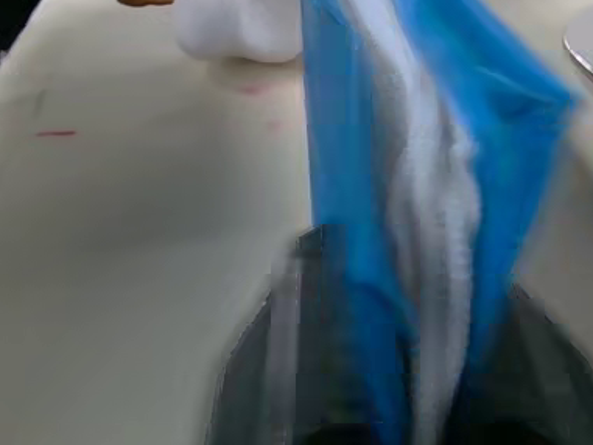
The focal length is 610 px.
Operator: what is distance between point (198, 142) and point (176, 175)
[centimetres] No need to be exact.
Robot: 2 centimeters.
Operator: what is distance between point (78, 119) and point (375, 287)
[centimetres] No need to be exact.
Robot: 22 centimeters.
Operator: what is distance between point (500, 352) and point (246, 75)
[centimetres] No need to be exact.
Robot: 22 centimeters.
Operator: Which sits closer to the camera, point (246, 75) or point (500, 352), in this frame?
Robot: Point (500, 352).
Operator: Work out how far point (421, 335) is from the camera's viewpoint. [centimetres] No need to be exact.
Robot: 6 centimeters.
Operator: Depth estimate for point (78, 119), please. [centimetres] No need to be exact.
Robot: 26 centimeters.
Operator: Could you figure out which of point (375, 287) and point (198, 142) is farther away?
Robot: Point (198, 142).
